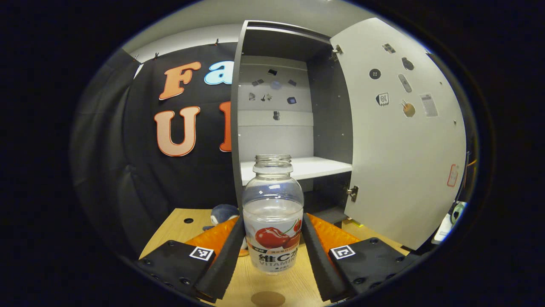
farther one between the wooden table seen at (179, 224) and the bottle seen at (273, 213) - the wooden table
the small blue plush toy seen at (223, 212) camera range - 0.345 metres
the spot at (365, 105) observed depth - 0.300 metres
